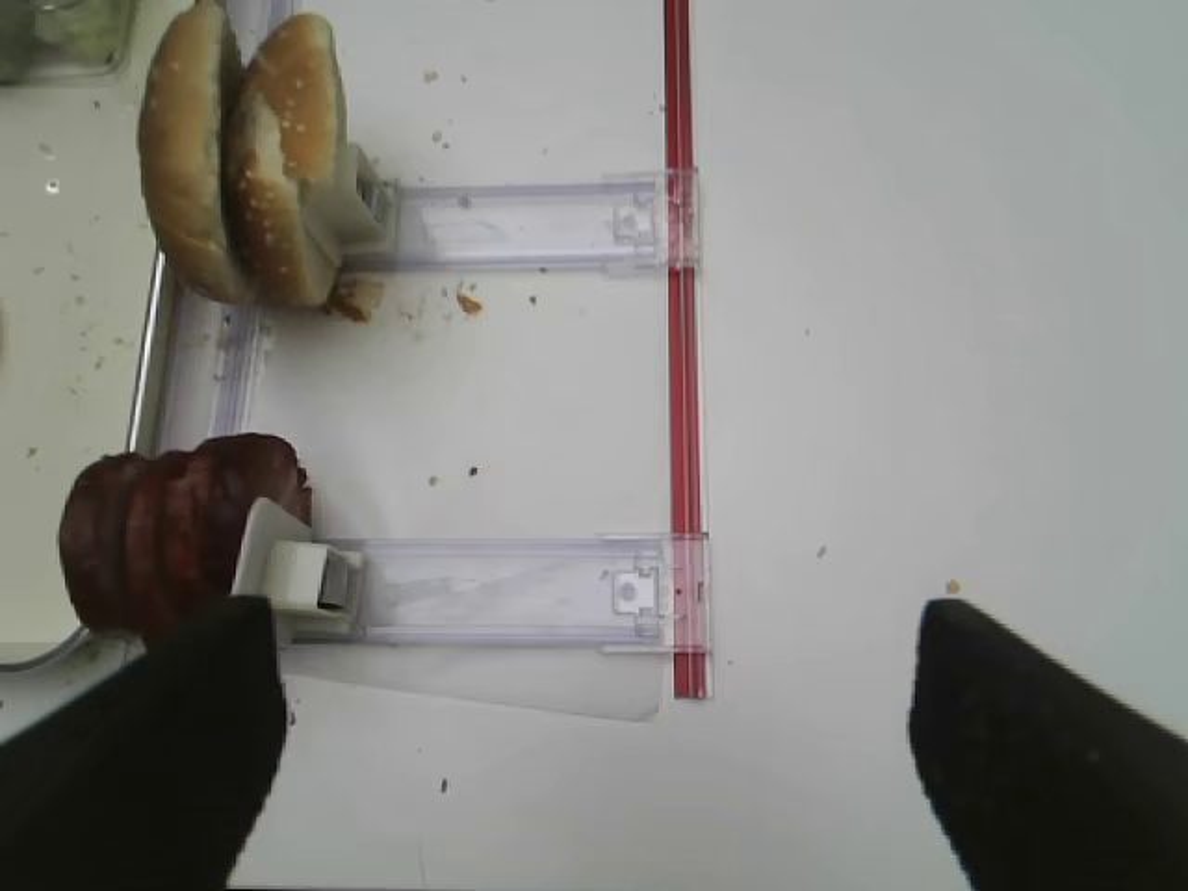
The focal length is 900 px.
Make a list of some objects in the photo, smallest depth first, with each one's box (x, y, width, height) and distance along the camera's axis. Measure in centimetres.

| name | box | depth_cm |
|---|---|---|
| sesame burger bun | [137, 0, 114, 303] | 25.6 |
| sesame burger bun | [225, 13, 122, 295] | 26.6 |
| red strip | [665, 0, 44, 698] | 29.3 |
| white plastic pusher | [232, 499, 479, 154] | 30.1 |
| clear plastic dispenser rail | [343, 163, 357, 112] | 34.2 |
| metal tray | [0, 0, 184, 674] | 34.3 |
| clear plastic container | [0, 0, 137, 85] | 36.3 |

